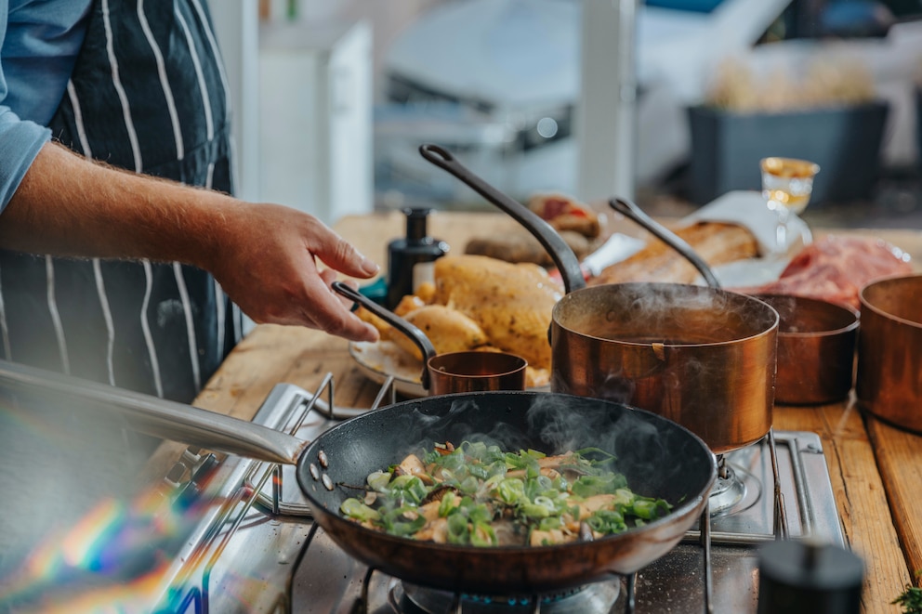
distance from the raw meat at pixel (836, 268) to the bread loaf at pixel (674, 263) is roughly 17.2 cm
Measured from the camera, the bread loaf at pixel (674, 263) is 154.2 cm away.
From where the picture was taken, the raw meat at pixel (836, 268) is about 147.5 cm away.
